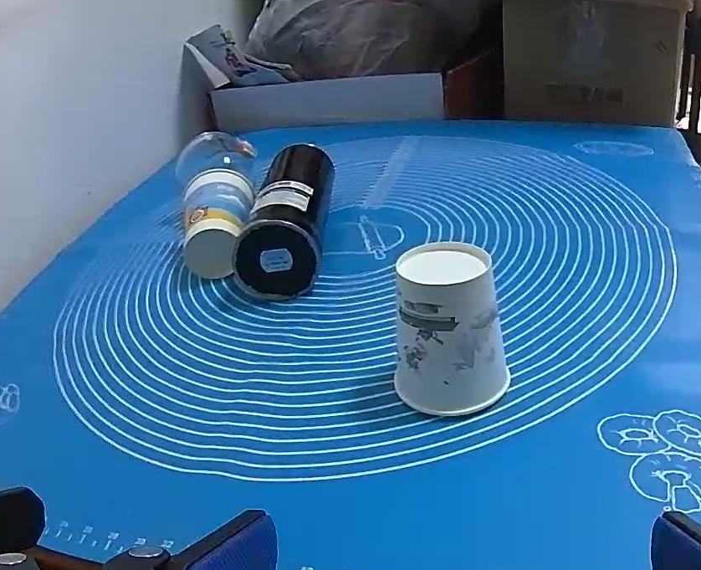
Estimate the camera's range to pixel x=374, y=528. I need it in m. 0.289 metres, roughly.
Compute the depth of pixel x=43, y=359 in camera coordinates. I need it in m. I'd say 0.478 metres.
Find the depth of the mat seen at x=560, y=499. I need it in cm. 28.2 centimetres, roughly.
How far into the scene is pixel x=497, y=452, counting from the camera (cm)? About 31.7 centimetres from the camera.
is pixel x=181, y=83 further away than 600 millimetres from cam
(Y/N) Y.
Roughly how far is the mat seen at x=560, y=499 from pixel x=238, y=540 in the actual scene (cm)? I'd say 21.5 centimetres.
